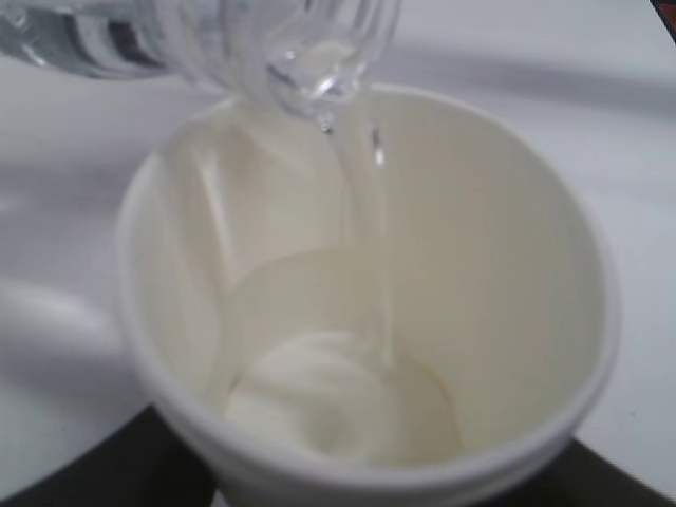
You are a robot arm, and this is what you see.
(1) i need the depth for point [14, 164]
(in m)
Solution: It's about 0.258m away.
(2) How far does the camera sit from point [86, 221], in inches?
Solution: It's about 9.1in away.
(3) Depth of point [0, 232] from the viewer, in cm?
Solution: I'd say 22.3cm.
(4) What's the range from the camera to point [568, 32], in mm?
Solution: About 419mm from the camera.
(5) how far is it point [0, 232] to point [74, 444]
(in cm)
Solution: My estimate is 11.1cm.
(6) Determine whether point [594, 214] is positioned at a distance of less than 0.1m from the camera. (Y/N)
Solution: N
